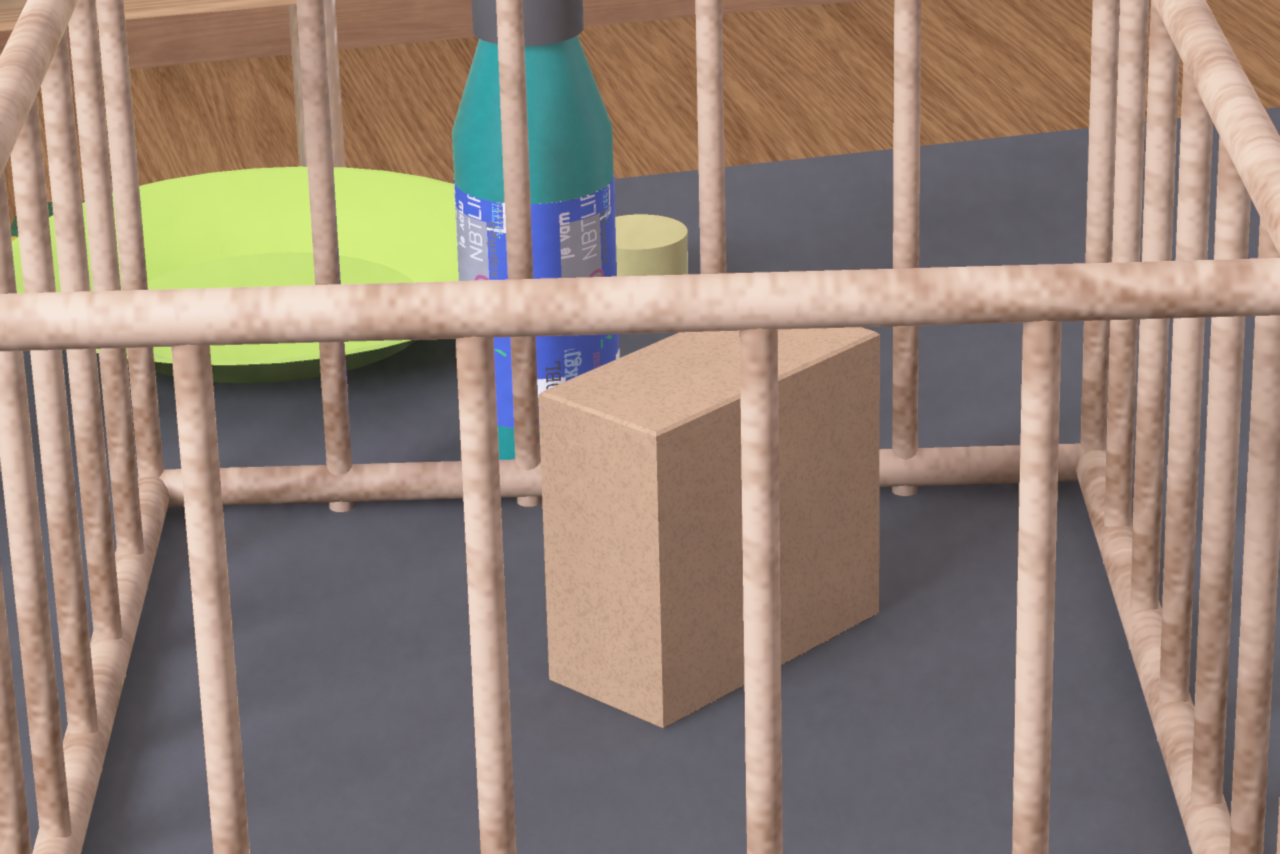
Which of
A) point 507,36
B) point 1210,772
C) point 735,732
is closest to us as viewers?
point 1210,772

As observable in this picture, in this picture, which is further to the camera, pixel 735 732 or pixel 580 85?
pixel 580 85

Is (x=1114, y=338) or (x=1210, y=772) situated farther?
(x=1114, y=338)

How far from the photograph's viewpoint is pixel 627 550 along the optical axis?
0.84 m

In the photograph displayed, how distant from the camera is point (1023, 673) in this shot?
0.67m

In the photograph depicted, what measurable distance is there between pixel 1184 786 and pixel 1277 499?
115 millimetres

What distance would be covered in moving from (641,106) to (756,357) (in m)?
3.56

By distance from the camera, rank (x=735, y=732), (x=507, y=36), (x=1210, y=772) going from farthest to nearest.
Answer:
(x=507, y=36) > (x=735, y=732) > (x=1210, y=772)

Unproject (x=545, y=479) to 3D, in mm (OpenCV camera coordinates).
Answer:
(-23, 13, 858)

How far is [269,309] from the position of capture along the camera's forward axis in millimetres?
639

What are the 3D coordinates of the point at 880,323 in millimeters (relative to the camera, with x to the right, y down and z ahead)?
(43, -19, 642)

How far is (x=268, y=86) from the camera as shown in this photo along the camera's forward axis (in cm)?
429.1

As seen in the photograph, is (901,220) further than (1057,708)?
Yes

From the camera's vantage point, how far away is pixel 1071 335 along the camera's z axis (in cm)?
107.8

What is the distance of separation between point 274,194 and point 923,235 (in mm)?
212

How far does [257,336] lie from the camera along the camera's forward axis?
2.101ft

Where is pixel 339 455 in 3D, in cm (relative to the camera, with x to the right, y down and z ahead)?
(-8.1, 0.8, 96.8)

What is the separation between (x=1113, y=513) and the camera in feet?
3.04

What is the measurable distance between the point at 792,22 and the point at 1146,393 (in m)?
3.65

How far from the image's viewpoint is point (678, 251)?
1098 millimetres

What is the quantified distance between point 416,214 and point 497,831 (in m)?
0.49

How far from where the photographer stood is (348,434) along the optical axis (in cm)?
96.8

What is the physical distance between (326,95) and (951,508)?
0.20m
